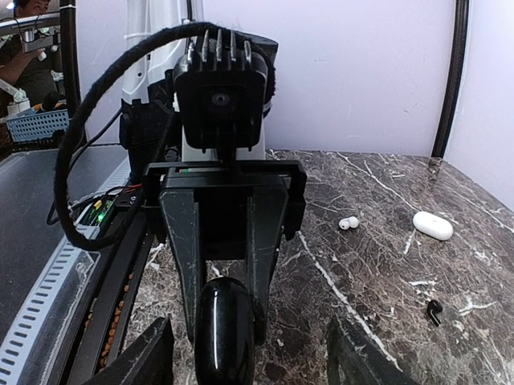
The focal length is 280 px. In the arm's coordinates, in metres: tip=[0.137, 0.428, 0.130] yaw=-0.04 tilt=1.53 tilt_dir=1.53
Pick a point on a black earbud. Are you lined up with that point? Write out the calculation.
Black earbud: pixel (434, 308)
Where the gripper would land if lowered vertically: (250, 332)
Error right in the image ≈ 0.199 m
Error up in the image ≈ 0.084 m
Image right, in the arm's axes = (cos(yaw), sin(yaw)) = (cos(-0.04), sin(-0.04)) = (0.999, -0.040)
Image up, in the arm's axes = (-sin(yaw), cos(yaw)) = (0.040, 0.999)
Move = error right × image right + error up × image up = 0.199 × (0.999, -0.040) + 0.084 × (0.040, 0.999) = (0.202, 0.076) m
New position = tip + move = (0.137, 0.428) + (0.202, 0.076) = (0.339, 0.504) m
Length of the move = √(0.202² + 0.076²) = 0.216 m
Lined up (within 0.02 m)? 0.216 ≥ 0.02, so no
